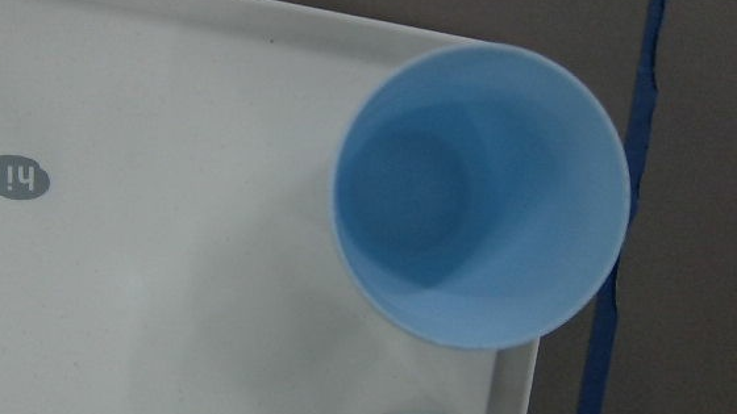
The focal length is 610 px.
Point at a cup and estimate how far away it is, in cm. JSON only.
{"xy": [481, 175], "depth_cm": 22.3}
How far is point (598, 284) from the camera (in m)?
0.153
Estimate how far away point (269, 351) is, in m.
0.232
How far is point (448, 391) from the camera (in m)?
0.237
